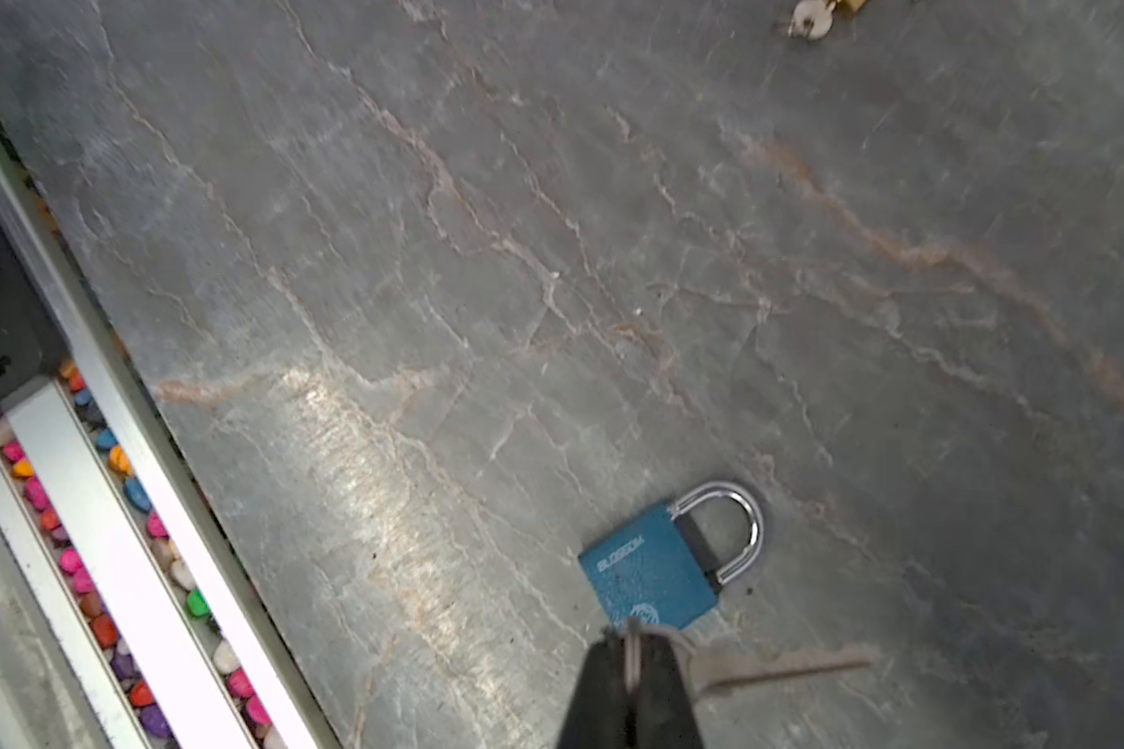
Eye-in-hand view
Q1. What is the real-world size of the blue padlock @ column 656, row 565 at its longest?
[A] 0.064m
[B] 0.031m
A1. A

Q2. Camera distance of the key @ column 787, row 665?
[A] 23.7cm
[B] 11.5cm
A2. A

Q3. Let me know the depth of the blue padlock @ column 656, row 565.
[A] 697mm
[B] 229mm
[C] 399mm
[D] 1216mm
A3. B

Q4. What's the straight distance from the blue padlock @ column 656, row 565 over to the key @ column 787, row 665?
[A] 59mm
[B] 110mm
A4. A

